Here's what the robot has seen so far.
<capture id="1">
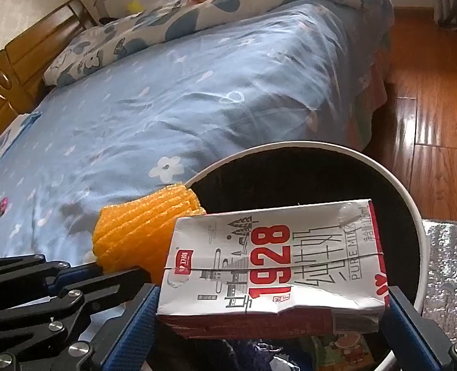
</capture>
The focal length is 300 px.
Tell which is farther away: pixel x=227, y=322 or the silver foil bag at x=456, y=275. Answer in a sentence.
In this photo, of pixel x=227, y=322 and the silver foil bag at x=456, y=275, the more distant one is the silver foil bag at x=456, y=275.
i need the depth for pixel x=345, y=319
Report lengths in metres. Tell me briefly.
Along the camera's viewing axis, pixel x=345, y=319 is 0.090 m out.
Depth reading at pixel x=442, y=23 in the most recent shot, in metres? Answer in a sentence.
By my estimate, pixel x=442, y=23 in the most recent shot is 1.386 m from the camera.
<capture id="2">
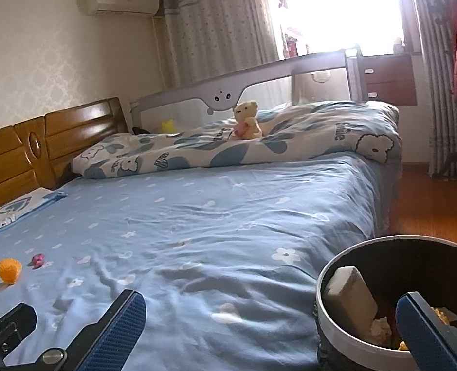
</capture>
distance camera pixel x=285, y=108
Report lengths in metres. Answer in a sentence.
In this image, the depth of pixel x=285, y=108 is roughly 1.579 m.
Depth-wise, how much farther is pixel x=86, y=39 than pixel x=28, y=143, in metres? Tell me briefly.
Relative to pixel x=28, y=143, pixel x=86, y=39 is further back by 0.385 m.
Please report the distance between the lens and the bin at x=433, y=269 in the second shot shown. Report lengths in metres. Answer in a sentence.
The estimated depth of the bin at x=433, y=269 in the second shot shown from the camera is 0.303 m.
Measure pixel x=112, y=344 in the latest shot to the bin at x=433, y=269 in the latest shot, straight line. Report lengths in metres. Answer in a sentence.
A straight line from pixel x=112, y=344 in the latest shot to the bin at x=433, y=269 in the latest shot would be 0.371 m long.
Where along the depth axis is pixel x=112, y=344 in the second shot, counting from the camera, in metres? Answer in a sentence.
The camera is separated from pixel x=112, y=344 in the second shot by 0.086 m.
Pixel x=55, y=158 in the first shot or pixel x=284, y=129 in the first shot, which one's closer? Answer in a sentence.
Of the two, pixel x=284, y=129 in the first shot and pixel x=55, y=158 in the first shot, the one nearest the camera is pixel x=284, y=129 in the first shot.
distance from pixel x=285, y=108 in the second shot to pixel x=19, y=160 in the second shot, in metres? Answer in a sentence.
Pixel x=19, y=160 in the second shot lies at a distance from pixel x=285, y=108 in the second shot of about 1.658 m.
